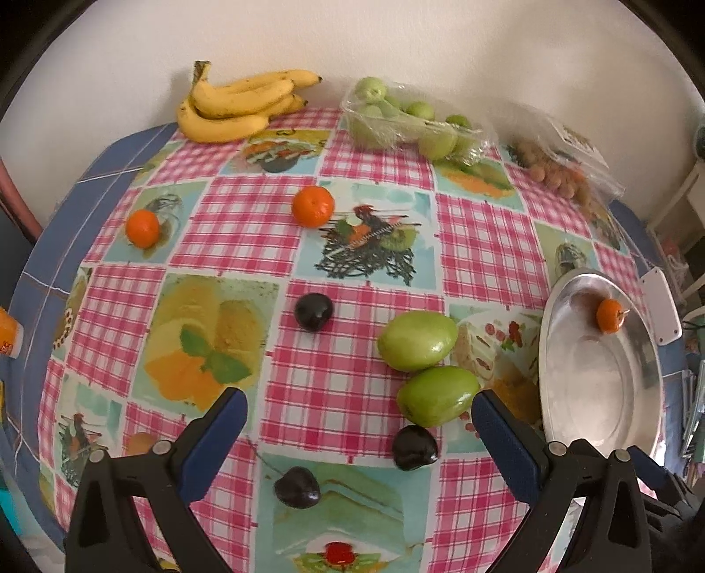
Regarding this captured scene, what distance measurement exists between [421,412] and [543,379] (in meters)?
0.093

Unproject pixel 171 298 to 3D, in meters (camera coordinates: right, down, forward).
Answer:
(-0.160, -0.010, 0.194)

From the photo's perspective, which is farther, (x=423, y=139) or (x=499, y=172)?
(x=499, y=172)

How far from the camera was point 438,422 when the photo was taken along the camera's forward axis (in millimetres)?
146

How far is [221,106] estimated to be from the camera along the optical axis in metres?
0.254

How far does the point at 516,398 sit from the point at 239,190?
32.5cm

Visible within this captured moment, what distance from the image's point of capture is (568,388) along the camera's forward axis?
0.595 ft

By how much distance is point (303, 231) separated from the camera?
0.755 feet

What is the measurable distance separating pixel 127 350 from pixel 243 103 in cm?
32.2

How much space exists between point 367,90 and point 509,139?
0.842 ft

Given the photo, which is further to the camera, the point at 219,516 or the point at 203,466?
the point at 219,516

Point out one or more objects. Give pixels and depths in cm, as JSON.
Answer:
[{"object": "checked tablecloth", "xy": [361, 221], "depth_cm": 23.9}]

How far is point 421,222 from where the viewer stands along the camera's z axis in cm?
24.3

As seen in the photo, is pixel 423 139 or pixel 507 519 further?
pixel 423 139

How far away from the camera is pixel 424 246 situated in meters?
0.231

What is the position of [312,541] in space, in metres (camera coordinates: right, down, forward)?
(-0.030, 0.152, 0.128)

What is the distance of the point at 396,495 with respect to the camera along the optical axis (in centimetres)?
14.7

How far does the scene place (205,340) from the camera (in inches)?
7.18
